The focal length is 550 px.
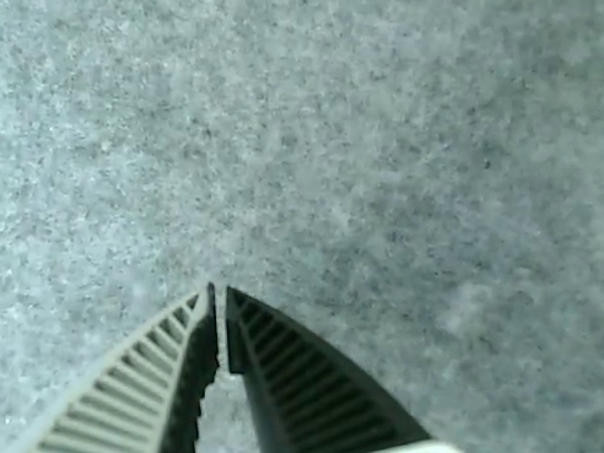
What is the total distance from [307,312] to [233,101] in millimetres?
62

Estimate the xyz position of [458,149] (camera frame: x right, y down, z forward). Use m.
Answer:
(0.043, -0.021, 0.154)

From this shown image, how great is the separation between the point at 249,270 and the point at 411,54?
74mm

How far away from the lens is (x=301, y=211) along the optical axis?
15.4 cm

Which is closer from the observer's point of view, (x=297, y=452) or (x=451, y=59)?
(x=297, y=452)

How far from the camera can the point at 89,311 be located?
0.154 metres

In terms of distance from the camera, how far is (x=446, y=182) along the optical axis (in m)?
0.154

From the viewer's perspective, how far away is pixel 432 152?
0.504 ft

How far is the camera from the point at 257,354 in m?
0.106

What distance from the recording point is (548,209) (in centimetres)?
15.4

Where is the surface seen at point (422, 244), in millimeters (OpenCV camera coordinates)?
(33, 5, 154)

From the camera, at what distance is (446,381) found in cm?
15.5

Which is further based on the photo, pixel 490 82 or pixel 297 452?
pixel 490 82

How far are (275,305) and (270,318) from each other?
38 millimetres

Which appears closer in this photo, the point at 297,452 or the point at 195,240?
the point at 297,452

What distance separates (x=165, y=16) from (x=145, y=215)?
0.055 m

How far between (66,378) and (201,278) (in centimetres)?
4.8

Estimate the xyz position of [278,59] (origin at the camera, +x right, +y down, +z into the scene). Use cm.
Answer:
(-0.7, -4.6, 15.3)

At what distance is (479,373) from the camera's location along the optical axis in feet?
0.509

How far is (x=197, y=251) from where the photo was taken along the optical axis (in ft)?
0.506

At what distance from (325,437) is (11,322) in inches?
4.33
